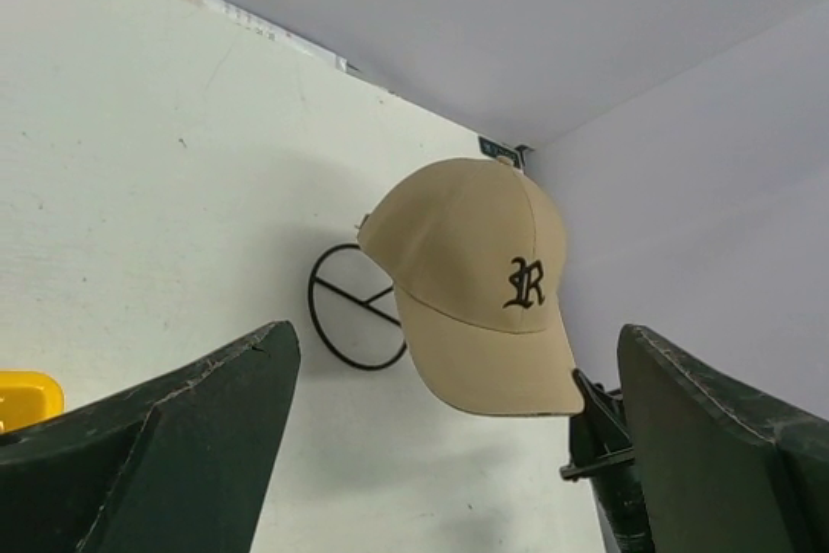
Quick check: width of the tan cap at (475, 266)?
I'd put it at 14.6 cm.
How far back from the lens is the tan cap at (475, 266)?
Somewhere near 48.5 cm.
